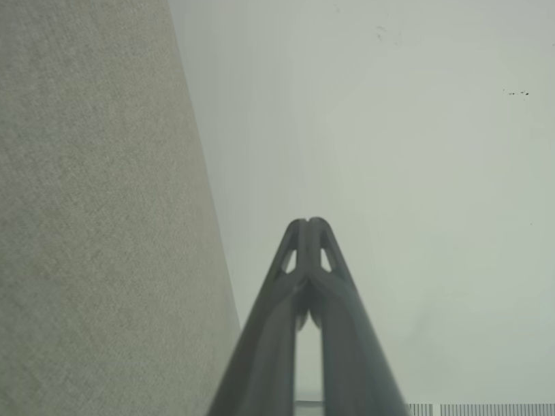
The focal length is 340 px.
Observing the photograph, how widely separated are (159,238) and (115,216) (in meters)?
0.060

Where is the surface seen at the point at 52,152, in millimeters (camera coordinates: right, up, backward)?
(-115, 29, -183)

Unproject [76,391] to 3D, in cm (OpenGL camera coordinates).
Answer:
(-11.6, -10.6, -20.3)

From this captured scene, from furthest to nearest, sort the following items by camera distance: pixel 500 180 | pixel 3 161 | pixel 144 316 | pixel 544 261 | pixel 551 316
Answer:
pixel 551 316, pixel 544 261, pixel 500 180, pixel 144 316, pixel 3 161

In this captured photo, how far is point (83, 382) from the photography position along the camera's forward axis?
0.208 metres

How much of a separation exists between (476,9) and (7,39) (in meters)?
0.586

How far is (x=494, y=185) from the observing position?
0.633 meters

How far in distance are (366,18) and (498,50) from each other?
0.230 meters

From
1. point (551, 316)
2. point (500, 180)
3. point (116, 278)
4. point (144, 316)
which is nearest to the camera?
point (116, 278)

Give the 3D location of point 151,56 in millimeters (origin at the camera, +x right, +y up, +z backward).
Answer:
(-101, 122, -278)

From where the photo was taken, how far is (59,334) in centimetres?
19.1

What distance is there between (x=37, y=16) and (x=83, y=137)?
6.3cm

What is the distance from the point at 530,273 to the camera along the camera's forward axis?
748 millimetres

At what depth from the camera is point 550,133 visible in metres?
0.557

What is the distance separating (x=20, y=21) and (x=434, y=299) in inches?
36.42

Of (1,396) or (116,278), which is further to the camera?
(116,278)

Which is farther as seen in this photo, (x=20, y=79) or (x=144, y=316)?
(x=144, y=316)

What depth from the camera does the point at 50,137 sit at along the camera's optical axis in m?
0.181

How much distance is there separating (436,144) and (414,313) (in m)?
0.503

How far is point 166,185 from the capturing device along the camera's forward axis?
0.301 m

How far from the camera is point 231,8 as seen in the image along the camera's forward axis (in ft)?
1.704

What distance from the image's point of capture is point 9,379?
0.535ft

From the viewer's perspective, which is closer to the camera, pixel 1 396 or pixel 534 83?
pixel 1 396
